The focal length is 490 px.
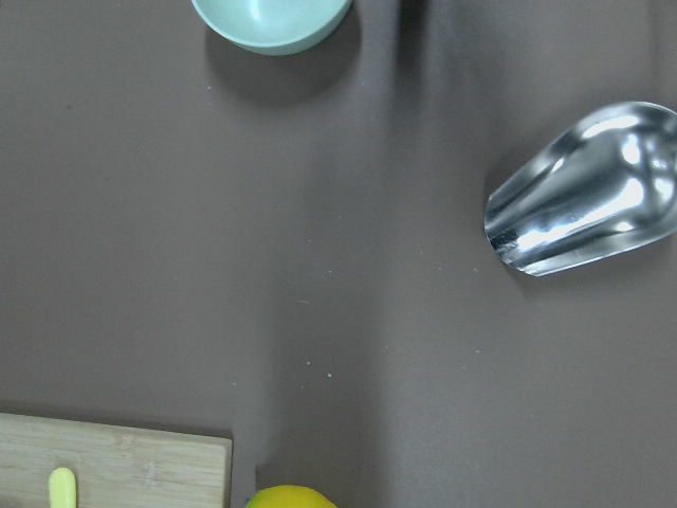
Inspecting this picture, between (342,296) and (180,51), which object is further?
(180,51)

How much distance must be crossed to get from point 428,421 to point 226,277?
201 millimetres

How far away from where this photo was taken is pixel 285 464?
1.300 ft

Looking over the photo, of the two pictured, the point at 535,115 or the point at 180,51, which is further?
the point at 180,51

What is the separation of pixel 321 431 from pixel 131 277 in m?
0.207

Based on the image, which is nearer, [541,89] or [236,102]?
[541,89]

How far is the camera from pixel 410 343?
38.8 centimetres

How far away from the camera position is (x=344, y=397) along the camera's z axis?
0.393 meters

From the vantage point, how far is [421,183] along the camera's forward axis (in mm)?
393

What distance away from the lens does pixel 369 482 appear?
386mm

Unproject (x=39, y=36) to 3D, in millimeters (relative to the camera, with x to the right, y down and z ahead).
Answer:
(-275, -198, 446)

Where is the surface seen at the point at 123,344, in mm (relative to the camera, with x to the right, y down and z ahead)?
(-186, 79, 420)

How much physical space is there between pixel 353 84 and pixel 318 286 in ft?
0.556

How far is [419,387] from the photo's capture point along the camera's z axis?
385 mm

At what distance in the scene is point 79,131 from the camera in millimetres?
435

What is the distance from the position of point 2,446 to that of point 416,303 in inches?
14.53

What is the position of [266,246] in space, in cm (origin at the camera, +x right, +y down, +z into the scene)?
(-6.2, -0.5, 40.8)

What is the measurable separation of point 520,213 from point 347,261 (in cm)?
13.8

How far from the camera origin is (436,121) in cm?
39.4

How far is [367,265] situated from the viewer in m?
0.396

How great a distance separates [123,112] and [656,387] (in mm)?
486
